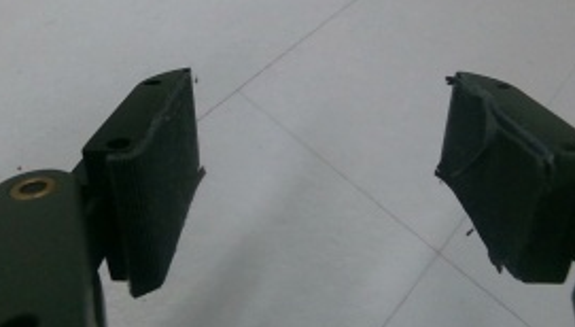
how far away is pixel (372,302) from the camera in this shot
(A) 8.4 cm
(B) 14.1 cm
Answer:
B
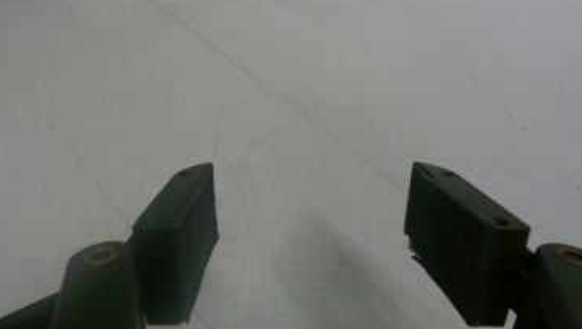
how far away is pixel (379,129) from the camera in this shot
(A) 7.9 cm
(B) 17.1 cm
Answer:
B
